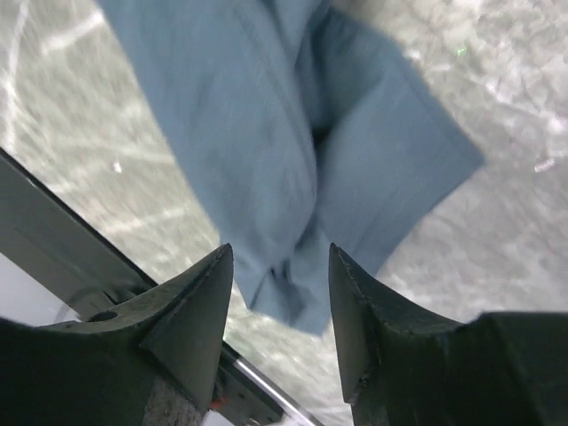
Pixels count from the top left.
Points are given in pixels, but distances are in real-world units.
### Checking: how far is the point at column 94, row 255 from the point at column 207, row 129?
I'd say 21.9cm.

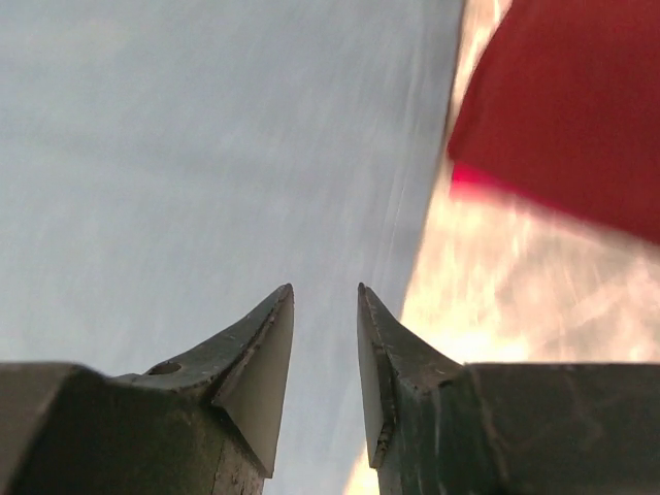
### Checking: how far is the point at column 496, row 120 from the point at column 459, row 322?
I'd say 13.5cm.

